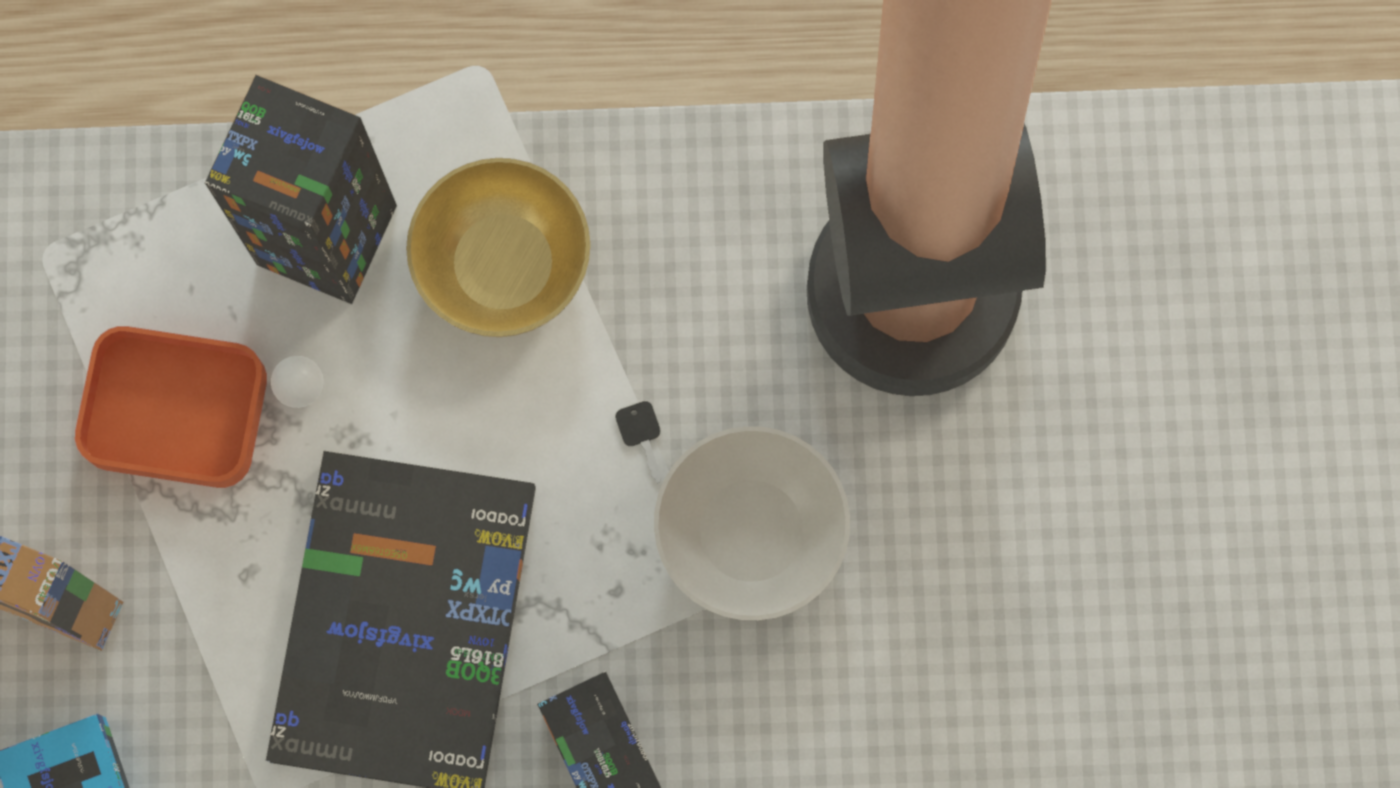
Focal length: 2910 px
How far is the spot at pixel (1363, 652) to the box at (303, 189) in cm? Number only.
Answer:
73
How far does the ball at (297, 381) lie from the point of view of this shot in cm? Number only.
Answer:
186
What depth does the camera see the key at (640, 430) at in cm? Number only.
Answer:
189
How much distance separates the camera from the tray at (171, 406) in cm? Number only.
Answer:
189
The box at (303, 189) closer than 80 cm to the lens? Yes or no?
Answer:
No.
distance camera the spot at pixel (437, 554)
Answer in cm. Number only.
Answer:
186
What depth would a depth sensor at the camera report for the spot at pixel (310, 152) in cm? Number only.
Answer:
172
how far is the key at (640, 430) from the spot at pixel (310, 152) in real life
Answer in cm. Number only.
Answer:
30
